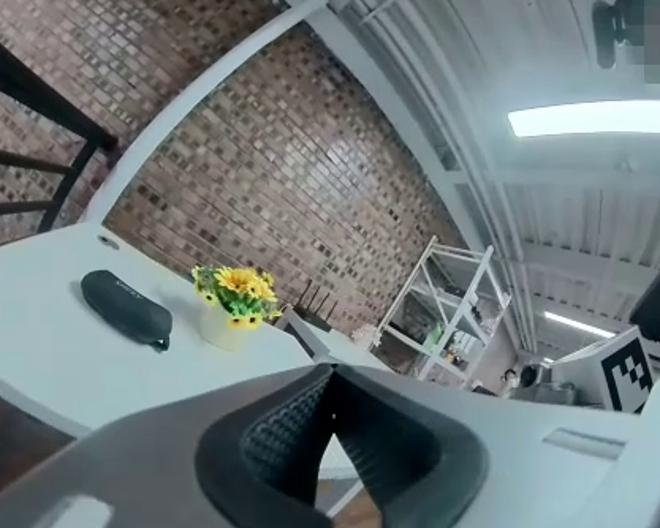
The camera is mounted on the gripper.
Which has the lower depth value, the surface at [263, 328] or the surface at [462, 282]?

the surface at [263, 328]

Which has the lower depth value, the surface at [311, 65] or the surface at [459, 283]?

the surface at [311, 65]

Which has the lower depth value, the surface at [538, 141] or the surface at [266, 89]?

the surface at [266, 89]

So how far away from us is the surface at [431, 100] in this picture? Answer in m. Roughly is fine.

1.5 m

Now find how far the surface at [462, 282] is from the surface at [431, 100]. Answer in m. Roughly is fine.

1.8 m

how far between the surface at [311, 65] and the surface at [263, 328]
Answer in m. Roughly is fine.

1.6 m

